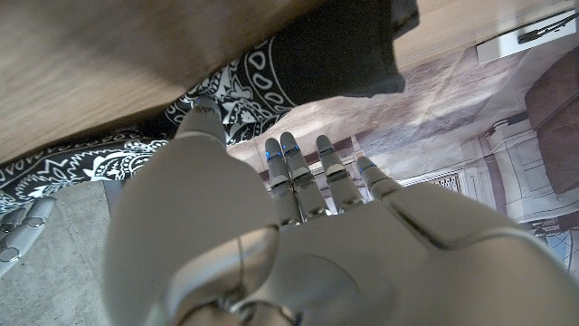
What's the range from the camera to the surface at 90,169? Roughly is fine.

6 inches

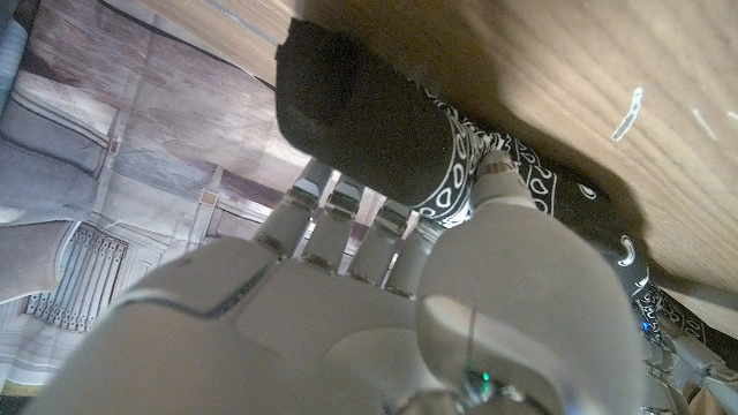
What's the range from the camera to the surface at 265,54? Roughly is fine.

12 inches

